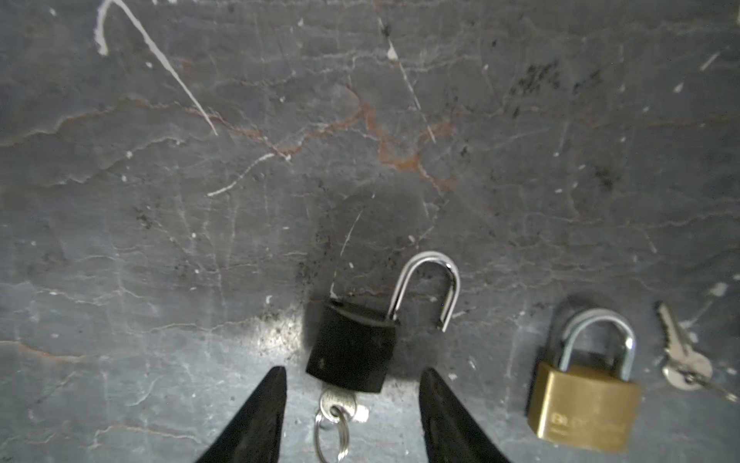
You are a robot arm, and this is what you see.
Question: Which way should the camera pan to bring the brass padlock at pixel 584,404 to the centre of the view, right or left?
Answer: Right.

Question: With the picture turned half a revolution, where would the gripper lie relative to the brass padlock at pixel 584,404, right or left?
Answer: Right.

